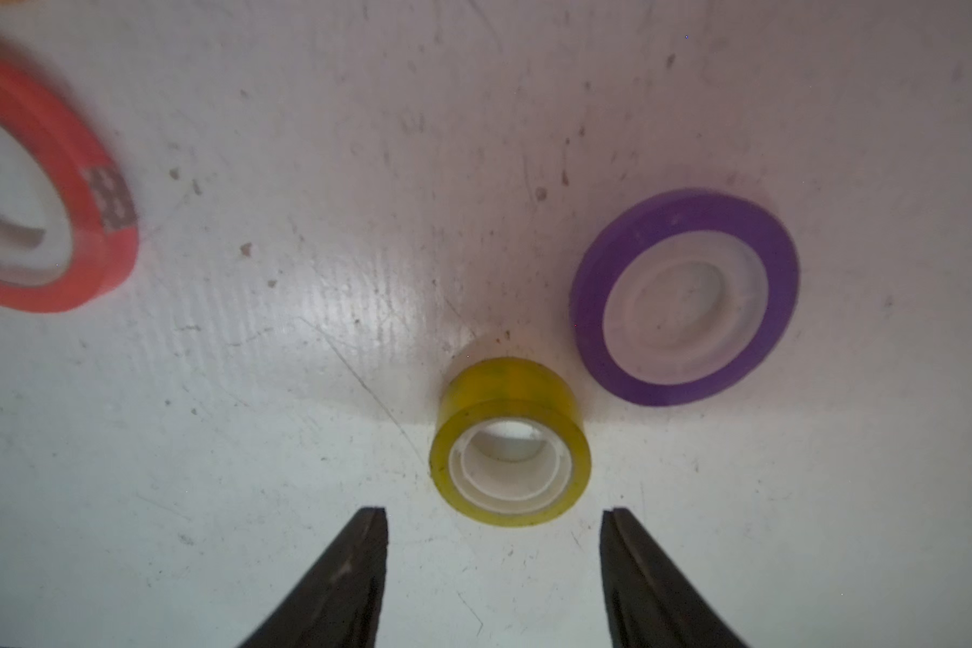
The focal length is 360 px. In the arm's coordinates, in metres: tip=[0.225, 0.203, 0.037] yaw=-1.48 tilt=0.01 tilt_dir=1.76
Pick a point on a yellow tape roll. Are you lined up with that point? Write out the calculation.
Yellow tape roll: at (509, 457)
Where the gripper would land: (509, 443)
Offset right in the picture ≈ 0.000 m
Offset up in the picture ≈ -0.005 m
Picture right, in the arm's axes = (cos(yaw), sin(yaw)) = (cos(-1.48), sin(-1.48)) = (0.091, -0.996)
Picture up, in the arm's axes = (-sin(yaw), cos(yaw)) = (0.996, 0.091)
Move = offset right × picture right + offset up × picture up = 0.000 × (0.091, -0.996) + (-0.005) × (0.996, 0.091) = (-0.005, 0.000) m
New position = tip + move = (0.225, 0.203) + (-0.005, 0.000) = (0.220, 0.203) m
Distance to move = √((-0.005)² + 0.000²) = 0.005 m
Lined up (within 0.02 m)? 0.005 < 0.02, so yes
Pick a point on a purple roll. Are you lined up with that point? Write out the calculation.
Purple roll: at (686, 284)
Where the gripper would land: (509, 443)
Offset right in the picture ≈ 0.046 m
Offset up in the picture ≈ 0.054 m
Picture right, in the arm's axes = (cos(yaw), sin(yaw)) = (cos(-1.48), sin(-1.48)) = (0.091, -0.996)
Picture up, in the arm's axes = (-sin(yaw), cos(yaw)) = (0.996, 0.091)
Move = offset right × picture right + offset up × picture up = 0.046 × (0.091, -0.996) + 0.054 × (0.996, 0.091) = (0.058, -0.041) m
New position = tip + move = (0.225, 0.203) + (0.058, -0.041) = (0.283, 0.162) m
Distance to move = √(0.058² + (-0.041)²) = 0.071 m
Lined up (within 0.02 m)? 0.071 ≥ 0.02, so no
